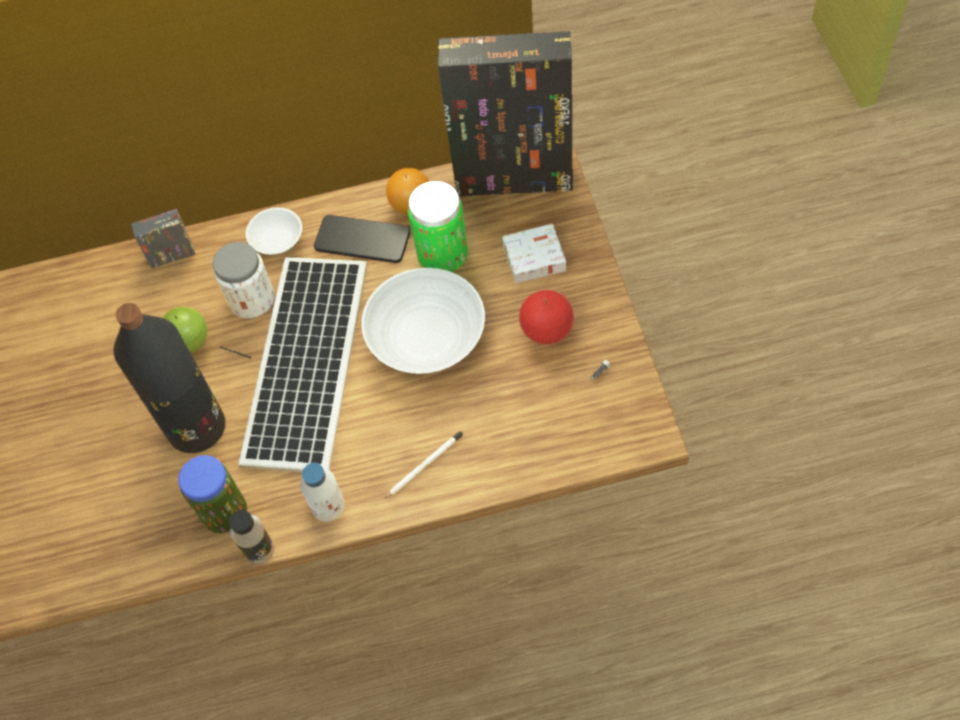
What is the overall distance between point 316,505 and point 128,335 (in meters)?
0.34

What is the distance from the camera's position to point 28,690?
2.40 meters

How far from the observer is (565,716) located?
230.2cm

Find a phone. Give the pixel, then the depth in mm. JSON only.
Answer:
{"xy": [362, 238], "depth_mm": 1904}

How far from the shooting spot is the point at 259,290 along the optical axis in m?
1.80

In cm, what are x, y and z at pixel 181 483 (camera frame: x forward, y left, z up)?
(158.4, 39.1, -16.2)

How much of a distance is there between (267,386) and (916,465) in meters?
1.43

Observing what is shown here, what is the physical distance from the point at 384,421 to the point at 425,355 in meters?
0.12

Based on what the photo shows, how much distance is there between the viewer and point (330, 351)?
179.7cm

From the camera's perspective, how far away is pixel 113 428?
1.77 meters

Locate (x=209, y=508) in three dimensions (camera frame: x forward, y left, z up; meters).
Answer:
(1.598, 0.358, -0.196)

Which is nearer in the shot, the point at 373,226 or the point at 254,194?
the point at 373,226

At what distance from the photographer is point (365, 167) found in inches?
92.28

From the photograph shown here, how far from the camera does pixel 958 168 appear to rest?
2.88 m

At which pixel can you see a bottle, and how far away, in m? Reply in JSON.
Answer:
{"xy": [321, 492], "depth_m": 1.606}

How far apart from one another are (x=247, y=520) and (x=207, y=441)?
0.671ft

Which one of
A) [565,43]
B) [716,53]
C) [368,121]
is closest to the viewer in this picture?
[565,43]

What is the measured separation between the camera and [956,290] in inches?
106.70

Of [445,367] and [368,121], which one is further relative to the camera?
[368,121]
